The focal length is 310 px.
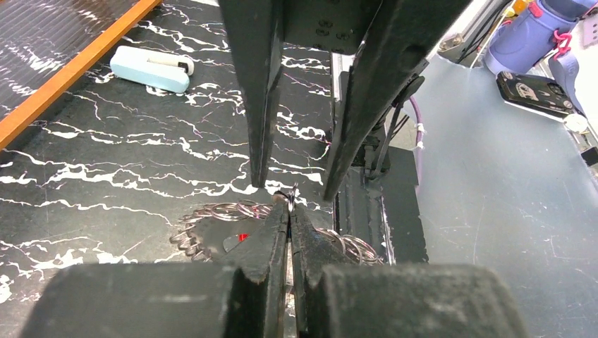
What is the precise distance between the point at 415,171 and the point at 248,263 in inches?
17.07

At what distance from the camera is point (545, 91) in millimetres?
648

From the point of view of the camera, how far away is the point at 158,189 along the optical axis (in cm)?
35.6

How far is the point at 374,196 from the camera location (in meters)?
0.421

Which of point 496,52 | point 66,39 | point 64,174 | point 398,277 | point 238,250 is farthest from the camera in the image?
point 496,52

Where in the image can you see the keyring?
[215, 211]

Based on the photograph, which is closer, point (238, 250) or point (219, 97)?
point (238, 250)

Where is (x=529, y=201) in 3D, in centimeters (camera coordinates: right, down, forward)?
(38.1, 4.8, 48.7)

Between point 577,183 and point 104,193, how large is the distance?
0.750 m

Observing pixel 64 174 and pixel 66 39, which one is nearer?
pixel 64 174

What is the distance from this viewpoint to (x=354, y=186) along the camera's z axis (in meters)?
0.423

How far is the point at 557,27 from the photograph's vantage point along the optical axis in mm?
576

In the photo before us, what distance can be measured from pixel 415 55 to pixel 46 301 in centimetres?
11.2

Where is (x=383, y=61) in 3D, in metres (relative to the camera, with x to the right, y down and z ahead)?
(0.032, -0.039, 0.107)

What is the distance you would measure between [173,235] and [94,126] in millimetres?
183

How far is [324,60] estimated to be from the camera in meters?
0.560

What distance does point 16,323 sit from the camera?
26.2 cm

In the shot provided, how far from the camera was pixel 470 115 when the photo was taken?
576mm
